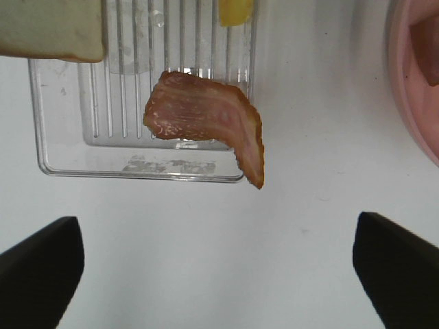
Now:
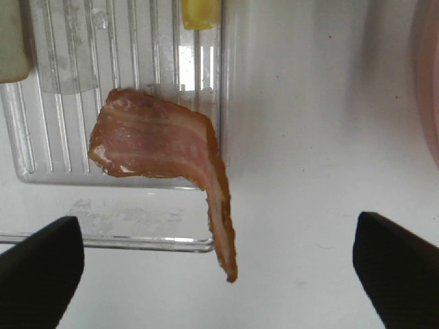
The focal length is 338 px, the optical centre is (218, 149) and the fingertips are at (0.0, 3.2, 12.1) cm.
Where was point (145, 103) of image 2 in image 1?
[188, 81]
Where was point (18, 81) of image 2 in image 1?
[96, 62]
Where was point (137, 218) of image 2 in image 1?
[182, 165]
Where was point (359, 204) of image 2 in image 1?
[351, 163]
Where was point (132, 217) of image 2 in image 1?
[178, 164]
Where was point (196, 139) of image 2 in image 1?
[227, 106]
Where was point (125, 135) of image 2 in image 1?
[171, 106]
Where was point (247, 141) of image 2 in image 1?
[264, 112]
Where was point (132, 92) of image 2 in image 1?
[179, 73]
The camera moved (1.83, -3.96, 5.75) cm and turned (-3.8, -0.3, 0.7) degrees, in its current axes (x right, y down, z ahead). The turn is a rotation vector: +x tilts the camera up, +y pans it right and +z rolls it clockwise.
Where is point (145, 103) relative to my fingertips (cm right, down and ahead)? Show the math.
Match in image 1: (188, 81)
Lens distortion: small
With the camera's turn undone = (188, 81) rotated by (3.8, 0.3, -0.7) degrees = (188, 58)
Disparity in y = 58 - 103 = -45 px
Pixels from centre = 58 - 149 = -91 px
Depth = (focal length * move down - pixels from centre * move ahead) / disparity = (338 * (-3.96) - (-91) * 5.75) / (-45) = (-1338.48 - (-523.25)) / (-45) = -815.23 / (-45) = 18.1 cm
Right of the camera = (x - centre x) * depth / focal length = (145 - 218) * 18.1 / 338 = -3.9 cm
Down from the camera = (y - centre y) * depth / focal length = (103 - 149) * 18.1 / 338 = -2.5 cm
From the fingertips = (right, down, depth) - fingertips = (-3.9, -2.5, 18.1) - (0.0, 3.2, 12.1) = (-3.9, -5.7, 6.0) cm
Between the fingers? no
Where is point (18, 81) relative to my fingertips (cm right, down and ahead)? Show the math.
Match in image 1: (96, 62)
Lens distortion: small
With the camera's turn undone = (96, 62) rotated by (3.8, 0.3, -0.7) degrees = (94, 39)
Disparity in x = 94 - 18 = 76 px
Pixels from centre = 94 - 218 = -124 px
Depth = (focal length * move right - pixels from centre * move ahead) / disparity = (338 * 1.83 - (-124) * 5.75) / 76 = (618.54 - (-713)) / 76 = 1331.54 / 76 = 17.5 cm
Right of the camera: about -10.2 cm
Down from the camera: about -3.5 cm
From the fingertips = (right, down, depth) - fingertips = (-10.2, -3.5, 17.5) - (0.0, 3.2, 12.1) = (-10.2, -6.7, 5.4) cm
Between the fingers? no
